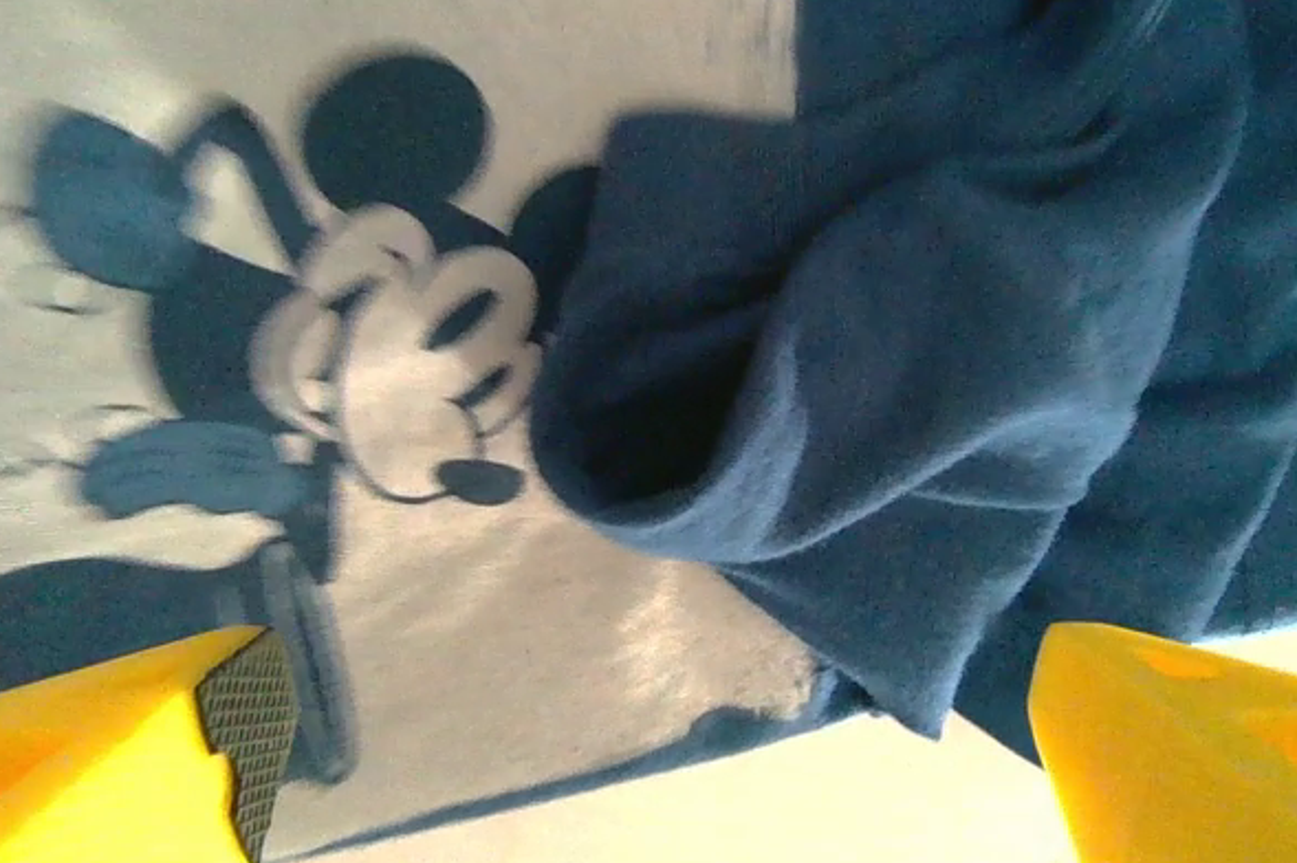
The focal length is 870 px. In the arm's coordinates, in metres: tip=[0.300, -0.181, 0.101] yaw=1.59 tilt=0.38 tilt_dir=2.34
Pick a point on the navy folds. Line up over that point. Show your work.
Navy folds: pixel (998, 263)
Spot straight below the gripper: (564, 492)
Offset right in the picture ≈ 0.071 m
Offset up in the picture ≈ 0.038 m
Picture right, in the arm's axes = (cos(yaw), sin(yaw)) = (cos(1.59), sin(1.59)) = (-0.019, 1.000)
Picture up, in the arm's axes = (-sin(yaw), cos(yaw)) = (-1.000, -0.019)
Move = offset right · picture right + offset up · picture up = 0.071 · (-0.019, 1.000) + 0.038 · (-1.000, -0.019) = (-0.039, 0.070) m
Target = tip + move = (0.300, -0.181) + (-0.039, 0.070) = (0.261, -0.111) m
Distance to move = √((-0.039)² + 0.070²) = 0.080 m
Lined up before the move (within 0.02 m)? 0.080 ≥ 0.02, so no
